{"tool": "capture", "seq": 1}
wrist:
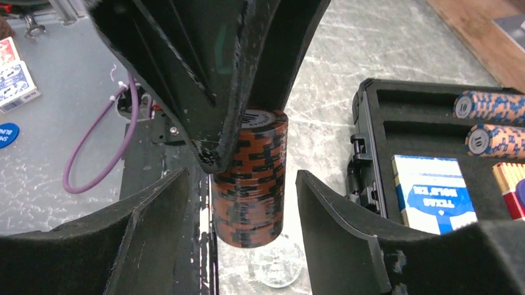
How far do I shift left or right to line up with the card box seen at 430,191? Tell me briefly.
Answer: 181 mm to the right or so.
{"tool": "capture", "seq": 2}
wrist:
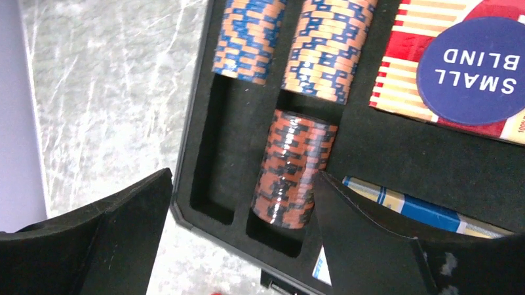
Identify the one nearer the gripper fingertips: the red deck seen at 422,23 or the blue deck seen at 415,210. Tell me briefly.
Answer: The blue deck sits closer.
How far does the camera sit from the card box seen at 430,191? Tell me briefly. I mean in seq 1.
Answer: Estimated at 277 mm.
